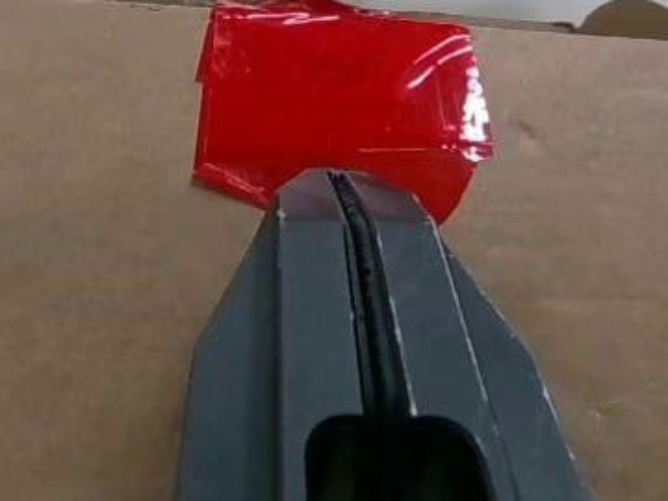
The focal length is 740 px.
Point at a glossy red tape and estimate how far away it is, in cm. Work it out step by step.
Location: (336, 99)
Edges: (200, 93), (489, 116)
Size in pixels = sqrt((489 - 200)^2 + (116 - 93)^2) = 290 px
True size: about 4.7 cm
Distance from the camera = focal length * true size / size in pixels = 740 * 4.7 / 290 = 12.0 cm
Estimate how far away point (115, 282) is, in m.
0.10
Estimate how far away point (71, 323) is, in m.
0.10
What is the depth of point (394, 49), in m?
0.12
